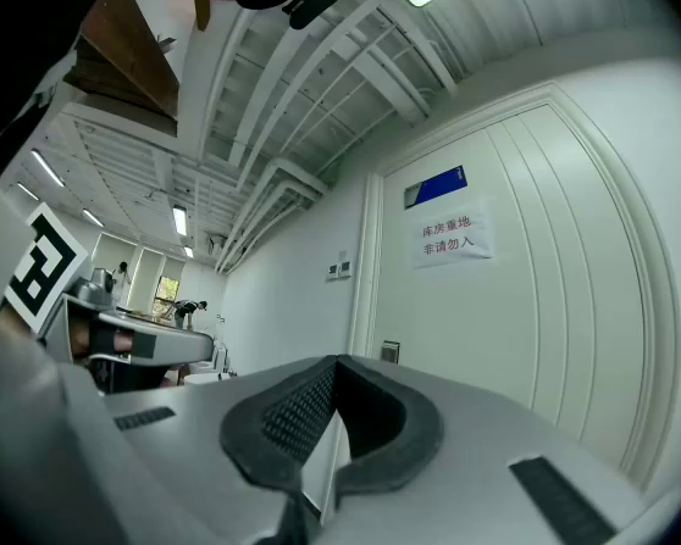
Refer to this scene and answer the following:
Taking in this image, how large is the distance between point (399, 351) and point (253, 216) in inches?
81.52

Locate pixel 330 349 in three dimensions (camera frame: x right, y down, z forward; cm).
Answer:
(-5.3, 39.5, 90.4)

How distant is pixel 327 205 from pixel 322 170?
321mm

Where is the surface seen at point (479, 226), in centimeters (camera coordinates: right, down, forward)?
(46.1, -15.4, 51.9)

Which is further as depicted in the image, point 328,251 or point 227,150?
point 227,150

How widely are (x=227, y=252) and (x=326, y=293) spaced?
3.30 m

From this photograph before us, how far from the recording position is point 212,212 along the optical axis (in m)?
2.49

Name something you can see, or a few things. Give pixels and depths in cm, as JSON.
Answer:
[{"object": "lock plate", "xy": [388, 354], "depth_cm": 64.3}]

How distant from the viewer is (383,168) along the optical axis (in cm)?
97.0

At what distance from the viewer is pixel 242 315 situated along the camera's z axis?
2.62 meters

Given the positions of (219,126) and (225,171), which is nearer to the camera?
(219,126)

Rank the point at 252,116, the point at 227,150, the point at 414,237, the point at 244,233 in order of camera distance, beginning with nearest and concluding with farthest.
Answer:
the point at 414,237, the point at 252,116, the point at 227,150, the point at 244,233

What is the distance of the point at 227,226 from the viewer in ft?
9.52

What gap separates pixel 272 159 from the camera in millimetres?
1186

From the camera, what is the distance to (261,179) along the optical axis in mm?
1343

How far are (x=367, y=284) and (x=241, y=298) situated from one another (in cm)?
291.3

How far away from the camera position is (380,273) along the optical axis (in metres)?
0.81

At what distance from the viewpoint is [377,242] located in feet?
2.84
